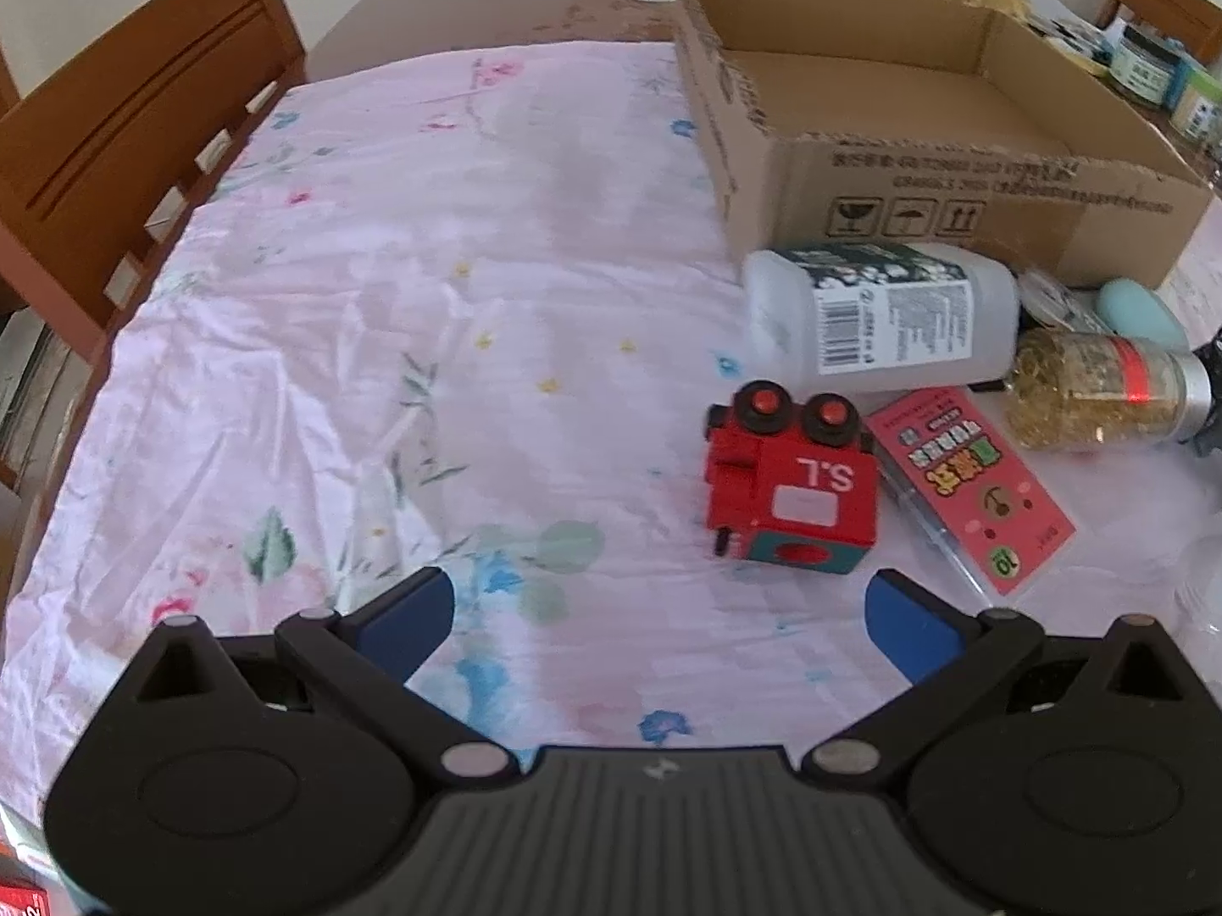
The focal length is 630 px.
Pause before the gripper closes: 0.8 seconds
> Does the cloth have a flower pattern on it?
Yes, the cloth has a flower pattern on it.
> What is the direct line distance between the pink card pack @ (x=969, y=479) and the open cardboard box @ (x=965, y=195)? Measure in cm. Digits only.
10.8
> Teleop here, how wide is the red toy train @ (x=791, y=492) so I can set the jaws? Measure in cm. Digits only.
5.0
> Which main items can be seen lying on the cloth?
Cardboard box, plastic bottle, red toy, pink packet, glass jar
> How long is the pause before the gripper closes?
The pause is 0.8 seconds.
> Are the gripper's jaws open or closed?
The gripper's jaws are open.
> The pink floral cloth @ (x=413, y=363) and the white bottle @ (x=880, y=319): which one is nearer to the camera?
white bottle
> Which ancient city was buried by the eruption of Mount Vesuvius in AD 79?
Pompeii was buried by the eruption of Mount Vesuvius in AD 79.
